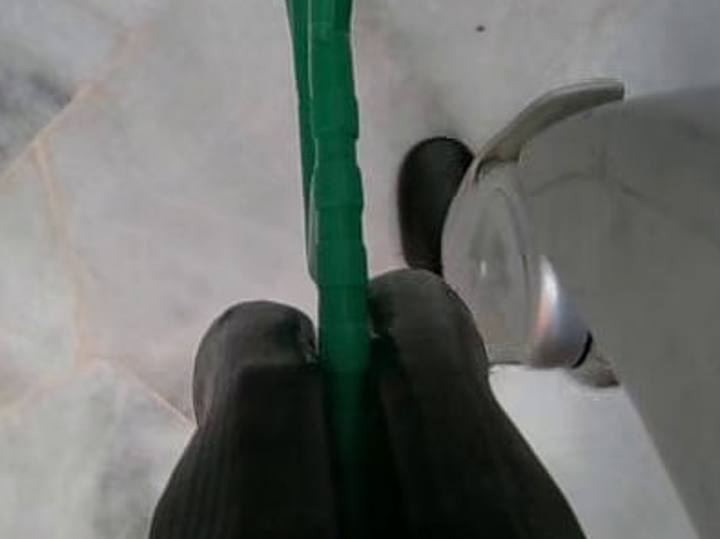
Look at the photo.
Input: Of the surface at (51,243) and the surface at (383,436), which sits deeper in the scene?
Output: the surface at (51,243)
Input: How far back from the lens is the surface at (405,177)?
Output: 61.4 centimetres
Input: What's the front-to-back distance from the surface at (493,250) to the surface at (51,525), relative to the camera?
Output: 33.6 centimetres
